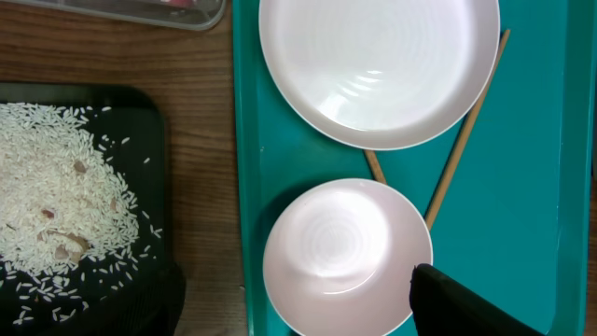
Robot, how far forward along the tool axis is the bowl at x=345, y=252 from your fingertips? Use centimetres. Around 12.4 centimetres forward.
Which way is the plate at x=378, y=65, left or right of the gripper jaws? Hmm, right.
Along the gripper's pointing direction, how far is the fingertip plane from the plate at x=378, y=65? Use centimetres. I'd say 18.5 centimetres.
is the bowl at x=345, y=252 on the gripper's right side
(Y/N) Y
